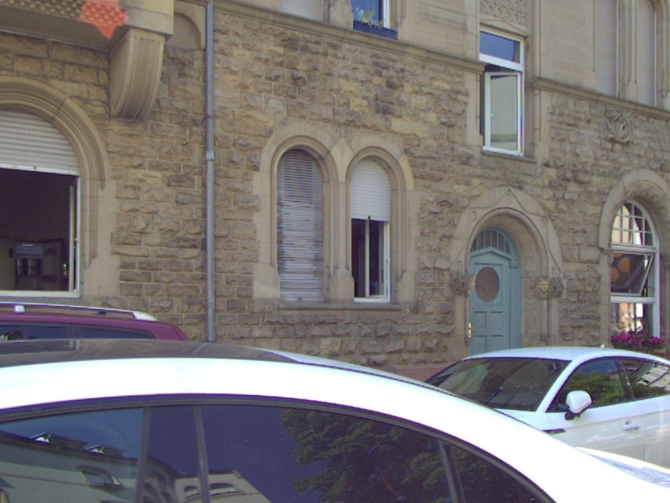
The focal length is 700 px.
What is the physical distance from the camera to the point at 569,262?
12613 mm

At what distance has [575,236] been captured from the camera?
12708mm

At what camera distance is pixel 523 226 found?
12.2 meters

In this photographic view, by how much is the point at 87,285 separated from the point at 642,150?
10862mm

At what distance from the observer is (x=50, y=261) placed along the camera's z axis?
469 inches

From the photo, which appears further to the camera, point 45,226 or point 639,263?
point 639,263

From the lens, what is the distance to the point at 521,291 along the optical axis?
485 inches

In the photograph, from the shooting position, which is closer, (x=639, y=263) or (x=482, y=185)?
(x=482, y=185)

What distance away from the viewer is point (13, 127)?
7.76 meters

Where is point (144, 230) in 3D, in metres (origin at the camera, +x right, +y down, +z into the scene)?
(-2.29, -0.24, 8.31)

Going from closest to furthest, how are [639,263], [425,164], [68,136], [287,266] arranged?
[68,136] → [287,266] → [425,164] → [639,263]

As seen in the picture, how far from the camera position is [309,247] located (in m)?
9.86

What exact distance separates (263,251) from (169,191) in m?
1.45

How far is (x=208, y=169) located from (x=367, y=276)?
4387mm

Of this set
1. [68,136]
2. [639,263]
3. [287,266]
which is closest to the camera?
[68,136]

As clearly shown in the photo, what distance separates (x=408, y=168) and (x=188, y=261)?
3799 millimetres

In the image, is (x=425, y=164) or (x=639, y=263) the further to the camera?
(x=639, y=263)

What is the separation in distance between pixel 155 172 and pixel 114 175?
524 millimetres

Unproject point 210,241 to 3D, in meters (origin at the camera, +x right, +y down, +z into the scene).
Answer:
(-1.57, -0.11, 8.77)

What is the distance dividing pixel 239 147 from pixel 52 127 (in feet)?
7.69

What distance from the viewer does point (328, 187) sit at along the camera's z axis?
9.90 meters

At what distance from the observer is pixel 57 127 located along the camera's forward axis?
26.1 feet

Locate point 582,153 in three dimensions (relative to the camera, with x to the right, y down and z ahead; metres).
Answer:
(4.41, -1.67, 13.06)
